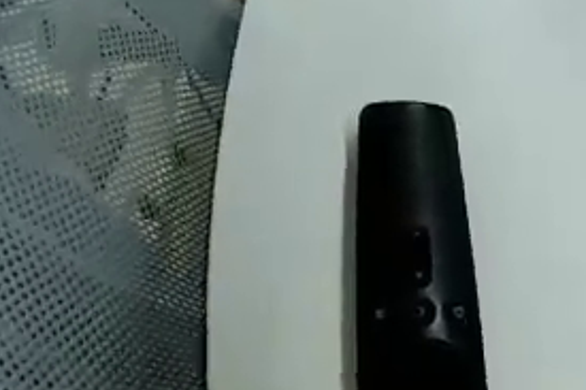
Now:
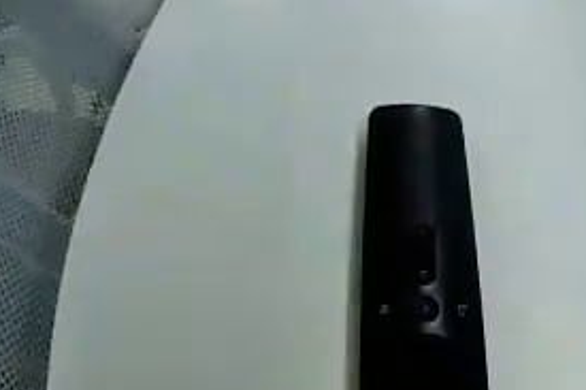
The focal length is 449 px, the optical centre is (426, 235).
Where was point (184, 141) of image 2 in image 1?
[349, 109]
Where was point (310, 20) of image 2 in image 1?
out of view
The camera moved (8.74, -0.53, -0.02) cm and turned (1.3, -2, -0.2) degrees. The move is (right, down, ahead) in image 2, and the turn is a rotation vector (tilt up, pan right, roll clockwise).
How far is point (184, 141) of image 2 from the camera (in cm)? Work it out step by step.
Same point in image 1: (349, 109)
Lens distortion: too large to triangulate
Depth by eye ≈ 18.5 cm
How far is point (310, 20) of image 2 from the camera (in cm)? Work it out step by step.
Same point in image 1: out of view, so can't triangulate
Depth by eye ≈ 22.8 cm
